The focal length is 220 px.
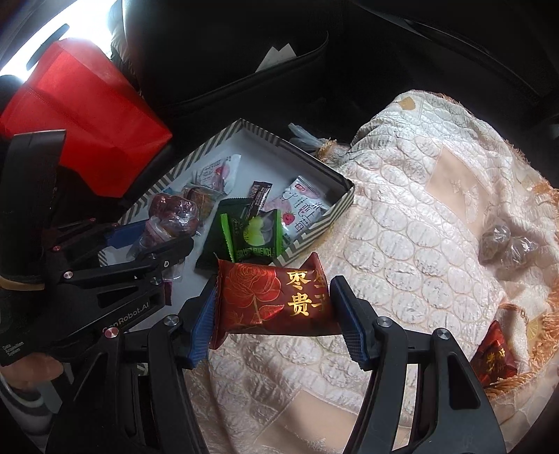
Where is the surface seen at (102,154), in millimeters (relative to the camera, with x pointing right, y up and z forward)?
(-258, 110, 227)

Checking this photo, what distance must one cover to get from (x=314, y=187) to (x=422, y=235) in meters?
0.139

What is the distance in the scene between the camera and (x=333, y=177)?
0.763 ft

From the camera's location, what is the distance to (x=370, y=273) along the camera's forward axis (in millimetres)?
195

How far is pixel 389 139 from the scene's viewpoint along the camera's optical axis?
0.274 metres

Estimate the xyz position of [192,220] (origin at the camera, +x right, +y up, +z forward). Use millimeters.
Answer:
(-73, 7, 177)

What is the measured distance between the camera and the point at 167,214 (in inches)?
6.46

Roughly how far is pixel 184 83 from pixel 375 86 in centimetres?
56.3

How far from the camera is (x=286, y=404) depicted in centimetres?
14.4

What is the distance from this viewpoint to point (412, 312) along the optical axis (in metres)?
0.167

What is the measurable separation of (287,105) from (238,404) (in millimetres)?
525

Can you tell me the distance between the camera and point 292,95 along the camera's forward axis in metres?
0.413

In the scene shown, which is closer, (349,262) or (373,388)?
(373,388)

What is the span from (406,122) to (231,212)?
348 mm

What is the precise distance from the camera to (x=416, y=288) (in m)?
0.178

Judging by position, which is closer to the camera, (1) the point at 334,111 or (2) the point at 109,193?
(2) the point at 109,193

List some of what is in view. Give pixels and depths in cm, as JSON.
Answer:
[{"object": "cream blanket", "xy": [401, 227], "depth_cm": 20.9}, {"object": "red rose-printed snack packet", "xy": [273, 297], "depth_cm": 10.1}]

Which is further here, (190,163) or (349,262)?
(190,163)
